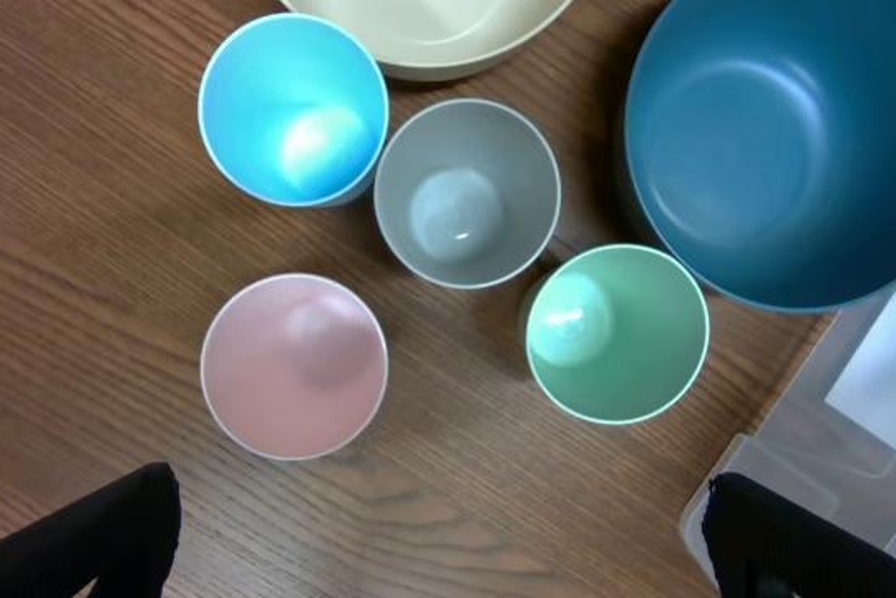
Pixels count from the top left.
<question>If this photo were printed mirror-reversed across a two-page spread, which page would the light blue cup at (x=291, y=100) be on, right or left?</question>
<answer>right</answer>
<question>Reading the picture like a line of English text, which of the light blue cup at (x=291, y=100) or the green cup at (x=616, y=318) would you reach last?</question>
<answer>the green cup</answer>
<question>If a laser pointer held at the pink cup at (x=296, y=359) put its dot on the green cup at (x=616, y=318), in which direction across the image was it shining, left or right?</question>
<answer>right</answer>
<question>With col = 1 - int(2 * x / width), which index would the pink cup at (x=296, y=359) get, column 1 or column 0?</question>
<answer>column 1</answer>
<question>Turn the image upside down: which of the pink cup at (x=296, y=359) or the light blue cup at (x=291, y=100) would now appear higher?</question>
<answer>the pink cup</answer>
